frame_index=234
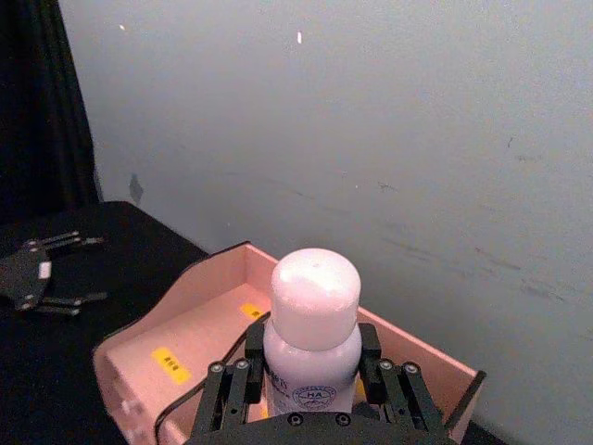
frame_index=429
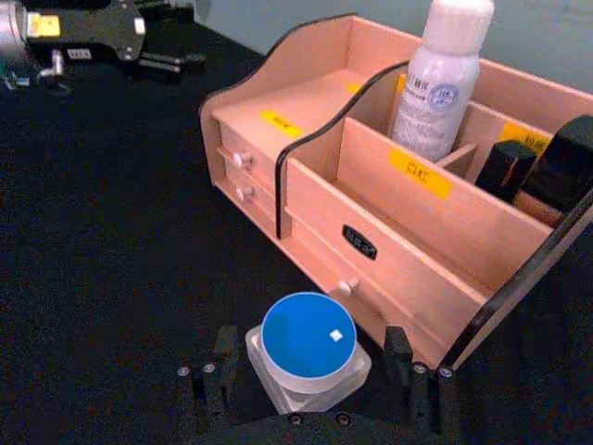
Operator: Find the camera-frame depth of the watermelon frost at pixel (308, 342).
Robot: Approx. 0.201 metres.
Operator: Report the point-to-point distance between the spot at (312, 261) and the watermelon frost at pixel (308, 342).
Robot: Approx. 0.111 metres.
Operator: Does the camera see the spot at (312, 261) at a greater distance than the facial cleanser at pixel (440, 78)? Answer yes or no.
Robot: Yes.
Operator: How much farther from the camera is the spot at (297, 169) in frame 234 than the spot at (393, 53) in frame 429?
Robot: 0.117 metres.
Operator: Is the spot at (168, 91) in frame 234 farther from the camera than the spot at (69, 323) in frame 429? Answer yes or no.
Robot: Yes.
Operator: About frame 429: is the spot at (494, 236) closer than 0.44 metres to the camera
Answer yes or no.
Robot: Yes.
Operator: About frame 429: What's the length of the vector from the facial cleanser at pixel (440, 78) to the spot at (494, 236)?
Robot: Approx. 0.102 metres.
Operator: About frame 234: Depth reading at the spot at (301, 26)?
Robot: Approx. 0.400 metres.
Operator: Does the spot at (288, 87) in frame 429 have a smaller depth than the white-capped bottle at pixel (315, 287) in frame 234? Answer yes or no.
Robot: No.
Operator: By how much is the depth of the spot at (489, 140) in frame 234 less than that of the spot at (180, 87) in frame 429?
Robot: 0.251 metres.
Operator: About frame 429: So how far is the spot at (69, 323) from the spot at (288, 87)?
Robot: Approx. 0.285 metres.
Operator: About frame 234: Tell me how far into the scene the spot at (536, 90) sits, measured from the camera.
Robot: Approx. 0.274 metres.
